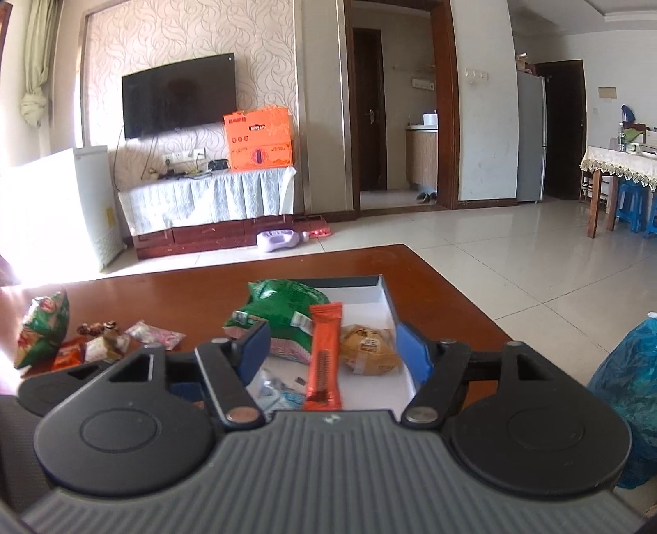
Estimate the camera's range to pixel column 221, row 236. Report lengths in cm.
approx. 198 centimetres
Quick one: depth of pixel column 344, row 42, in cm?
approx. 200 centimetres
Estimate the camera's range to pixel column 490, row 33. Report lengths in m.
approx. 2.19 metres
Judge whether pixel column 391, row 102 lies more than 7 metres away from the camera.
nope
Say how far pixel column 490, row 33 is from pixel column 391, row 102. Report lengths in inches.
approx. 64 inches
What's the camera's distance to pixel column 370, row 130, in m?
approx. 3.62 metres
